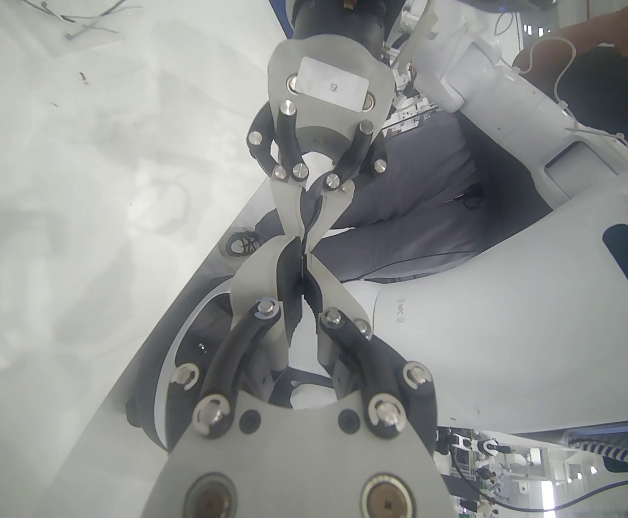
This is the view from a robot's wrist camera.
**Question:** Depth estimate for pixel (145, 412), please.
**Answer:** 59 centimeters

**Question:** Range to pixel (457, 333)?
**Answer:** 27 centimeters

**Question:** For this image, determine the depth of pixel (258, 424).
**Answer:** 6 centimeters

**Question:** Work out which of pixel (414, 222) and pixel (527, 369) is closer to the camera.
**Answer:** Pixel (527, 369)

